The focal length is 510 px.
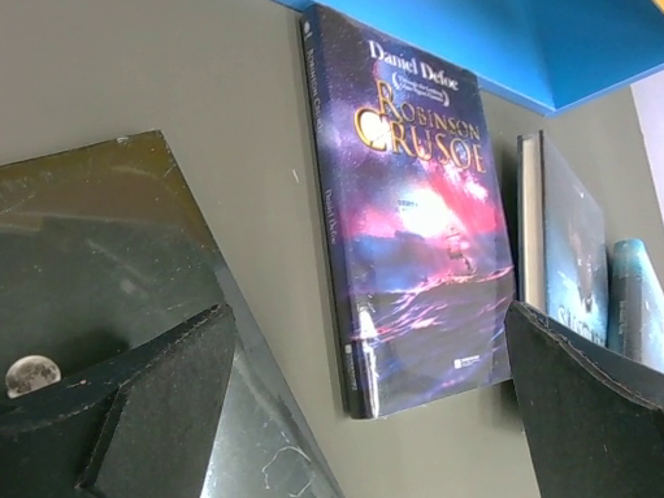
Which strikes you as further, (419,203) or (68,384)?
(419,203)

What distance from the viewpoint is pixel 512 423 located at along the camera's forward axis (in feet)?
1.078

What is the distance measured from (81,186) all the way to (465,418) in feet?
0.789

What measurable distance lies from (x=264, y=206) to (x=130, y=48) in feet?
0.281

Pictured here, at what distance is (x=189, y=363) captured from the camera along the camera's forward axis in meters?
0.113

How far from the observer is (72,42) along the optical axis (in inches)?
7.90

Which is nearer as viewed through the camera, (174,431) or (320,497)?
(174,431)

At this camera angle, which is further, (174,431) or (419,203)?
(419,203)

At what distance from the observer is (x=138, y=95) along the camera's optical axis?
0.699 ft

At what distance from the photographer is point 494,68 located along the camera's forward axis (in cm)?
39.9

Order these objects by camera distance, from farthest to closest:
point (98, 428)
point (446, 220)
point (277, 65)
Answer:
point (446, 220), point (277, 65), point (98, 428)

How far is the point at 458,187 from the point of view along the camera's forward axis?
12.47 inches

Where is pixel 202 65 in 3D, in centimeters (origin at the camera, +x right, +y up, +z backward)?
(-5.9, 8.4, -23.6)

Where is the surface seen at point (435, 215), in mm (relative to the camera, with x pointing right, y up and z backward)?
(61, 20, -296)

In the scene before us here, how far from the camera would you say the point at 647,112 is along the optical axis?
714 millimetres

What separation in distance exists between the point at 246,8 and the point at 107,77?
0.089 m

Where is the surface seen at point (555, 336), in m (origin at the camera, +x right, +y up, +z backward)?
(0.050, -0.020, -0.111)

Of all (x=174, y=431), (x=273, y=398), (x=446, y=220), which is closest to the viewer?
(x=174, y=431)

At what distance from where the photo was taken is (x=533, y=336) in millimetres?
121

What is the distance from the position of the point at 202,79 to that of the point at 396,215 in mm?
118

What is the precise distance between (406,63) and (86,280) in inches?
8.92

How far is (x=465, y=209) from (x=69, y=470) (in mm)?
280

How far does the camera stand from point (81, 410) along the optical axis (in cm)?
7.6
